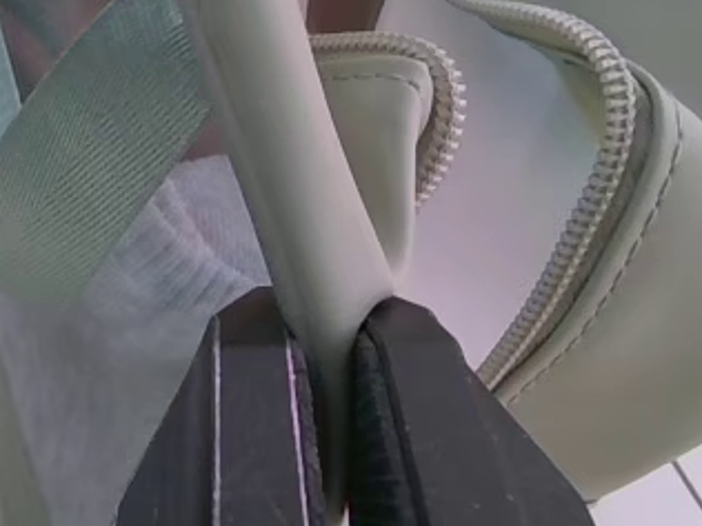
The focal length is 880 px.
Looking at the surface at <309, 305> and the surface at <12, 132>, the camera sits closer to the surface at <309, 305>.
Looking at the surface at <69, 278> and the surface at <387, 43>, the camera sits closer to the surface at <387, 43>.
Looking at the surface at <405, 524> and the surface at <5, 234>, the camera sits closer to the surface at <405, 524>.
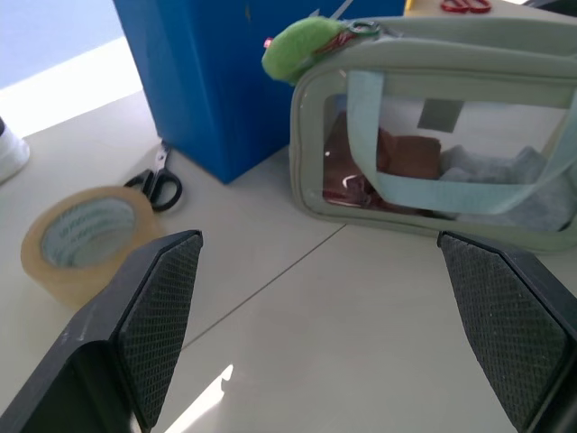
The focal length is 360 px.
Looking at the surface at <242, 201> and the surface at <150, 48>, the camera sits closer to the surface at <150, 48>.
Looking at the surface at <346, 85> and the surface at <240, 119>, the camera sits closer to the surface at <346, 85>.
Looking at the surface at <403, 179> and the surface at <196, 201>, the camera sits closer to the surface at <403, 179>.
